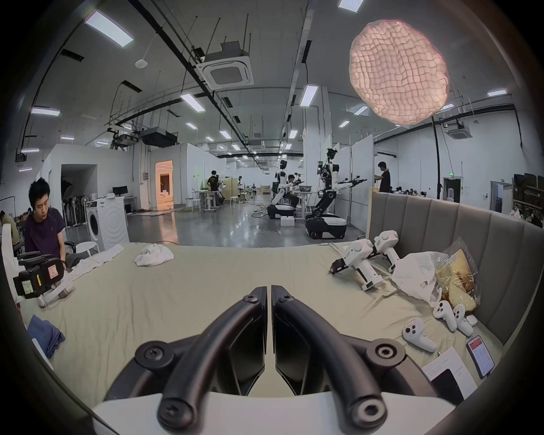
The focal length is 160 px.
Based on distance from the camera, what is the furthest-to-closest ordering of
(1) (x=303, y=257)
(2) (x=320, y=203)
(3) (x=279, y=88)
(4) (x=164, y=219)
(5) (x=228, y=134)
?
1. (5) (x=228, y=134)
2. (3) (x=279, y=88)
3. (4) (x=164, y=219)
4. (2) (x=320, y=203)
5. (1) (x=303, y=257)

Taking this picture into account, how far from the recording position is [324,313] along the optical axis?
43.3 cm

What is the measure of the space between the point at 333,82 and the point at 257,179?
522.3 cm

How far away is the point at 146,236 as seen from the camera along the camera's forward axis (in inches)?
110.43

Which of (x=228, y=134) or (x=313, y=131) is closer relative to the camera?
(x=313, y=131)

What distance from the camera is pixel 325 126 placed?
208.03 inches

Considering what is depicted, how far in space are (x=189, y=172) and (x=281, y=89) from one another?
17.012ft

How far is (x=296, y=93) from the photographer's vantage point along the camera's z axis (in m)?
5.161

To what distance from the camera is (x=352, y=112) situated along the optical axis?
5.560m

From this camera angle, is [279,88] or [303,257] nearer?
[303,257]

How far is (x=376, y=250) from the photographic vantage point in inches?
29.26

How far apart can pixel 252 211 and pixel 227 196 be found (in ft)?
6.498

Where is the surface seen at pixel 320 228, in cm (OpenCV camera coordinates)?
(77.7, 16.7, 250.1)

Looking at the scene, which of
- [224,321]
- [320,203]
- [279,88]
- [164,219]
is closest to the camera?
[224,321]

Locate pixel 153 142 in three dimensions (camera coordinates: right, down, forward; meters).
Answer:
(-5.141, -3.300, 5.251)

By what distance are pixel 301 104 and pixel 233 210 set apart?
13.753 ft

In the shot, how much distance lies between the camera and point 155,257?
0.729 meters

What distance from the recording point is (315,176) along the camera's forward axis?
5.618 m

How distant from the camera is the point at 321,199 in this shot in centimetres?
265.5

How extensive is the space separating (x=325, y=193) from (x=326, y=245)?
1.755 metres

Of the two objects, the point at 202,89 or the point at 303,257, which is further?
the point at 202,89

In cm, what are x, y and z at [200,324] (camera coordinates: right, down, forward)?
(-21.2, 31.4, 37.9)

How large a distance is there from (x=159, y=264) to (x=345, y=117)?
26.677 ft
